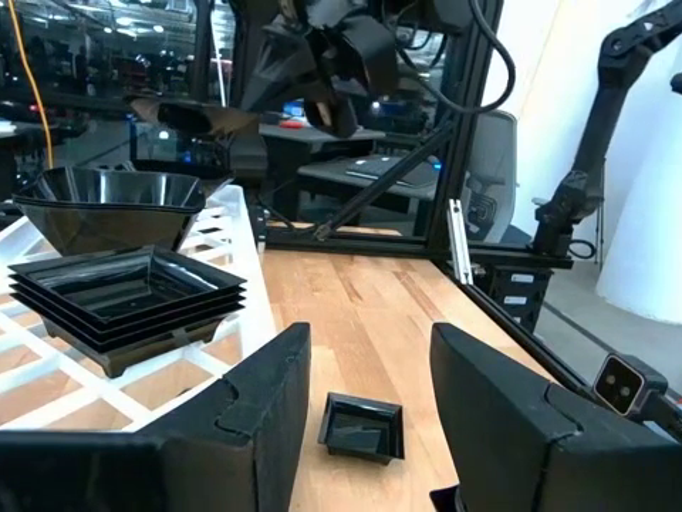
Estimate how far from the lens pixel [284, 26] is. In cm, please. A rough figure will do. Roughly 40 cm.
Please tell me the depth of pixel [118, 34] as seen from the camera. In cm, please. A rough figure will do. Roughly 333 cm from the viewpoint.
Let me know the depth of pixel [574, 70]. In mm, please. It's 3265 mm away.
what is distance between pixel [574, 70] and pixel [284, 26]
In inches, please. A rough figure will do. About 138 in apart.
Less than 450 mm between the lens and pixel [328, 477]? Yes.
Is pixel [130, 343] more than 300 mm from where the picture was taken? No.
